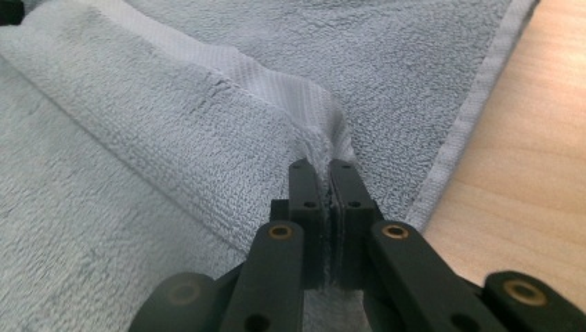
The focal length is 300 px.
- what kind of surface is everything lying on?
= It's a light wood-look surface, probably a tabletop.
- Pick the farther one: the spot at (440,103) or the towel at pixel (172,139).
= towel at pixel (172,139)
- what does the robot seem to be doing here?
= Gripping a towel, possibly to fold it.
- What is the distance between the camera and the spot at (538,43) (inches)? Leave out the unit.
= 5.4
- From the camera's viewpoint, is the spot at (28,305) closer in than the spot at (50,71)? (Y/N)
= Y.
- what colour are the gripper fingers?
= The gripper fingers are black.
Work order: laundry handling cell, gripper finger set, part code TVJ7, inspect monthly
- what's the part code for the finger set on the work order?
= TVJ7
